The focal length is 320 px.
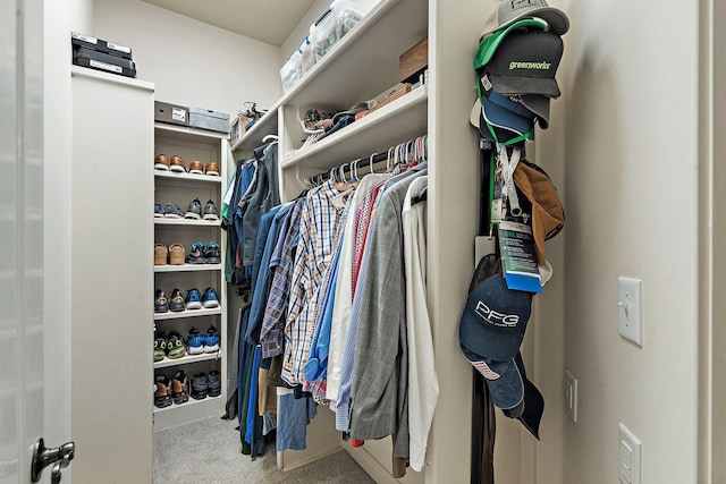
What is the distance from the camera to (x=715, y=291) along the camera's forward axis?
1.44 feet

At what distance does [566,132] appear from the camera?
907 millimetres

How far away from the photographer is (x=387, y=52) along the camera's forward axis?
1246 mm

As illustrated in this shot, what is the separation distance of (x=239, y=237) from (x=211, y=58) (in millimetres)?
1601

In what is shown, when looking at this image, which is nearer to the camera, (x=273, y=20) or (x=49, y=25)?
(x=49, y=25)

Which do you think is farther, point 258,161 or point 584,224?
point 258,161

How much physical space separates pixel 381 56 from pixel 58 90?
1.27 m

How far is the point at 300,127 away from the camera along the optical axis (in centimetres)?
179

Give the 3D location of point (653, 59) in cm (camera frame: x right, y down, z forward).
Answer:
(52, -32, 56)

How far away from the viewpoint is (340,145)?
4.59ft

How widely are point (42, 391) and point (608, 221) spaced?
1.15m

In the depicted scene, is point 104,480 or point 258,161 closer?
point 104,480

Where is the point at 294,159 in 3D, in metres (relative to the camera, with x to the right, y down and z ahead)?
(-0.35, -0.42, 1.62)

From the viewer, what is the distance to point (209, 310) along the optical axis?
2.37 meters

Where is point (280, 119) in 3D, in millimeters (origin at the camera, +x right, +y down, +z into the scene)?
(-454, -677, 1752)

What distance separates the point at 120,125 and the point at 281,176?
2.69 feet

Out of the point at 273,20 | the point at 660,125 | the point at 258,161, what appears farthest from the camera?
the point at 273,20

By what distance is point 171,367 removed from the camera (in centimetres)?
246

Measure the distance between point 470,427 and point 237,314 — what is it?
2298 mm

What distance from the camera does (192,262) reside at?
2395mm

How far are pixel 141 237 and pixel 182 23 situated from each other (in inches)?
77.5

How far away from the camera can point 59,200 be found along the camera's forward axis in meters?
1.22

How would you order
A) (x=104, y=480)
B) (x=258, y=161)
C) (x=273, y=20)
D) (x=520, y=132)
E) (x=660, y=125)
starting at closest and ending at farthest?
(x=660, y=125)
(x=520, y=132)
(x=104, y=480)
(x=258, y=161)
(x=273, y=20)
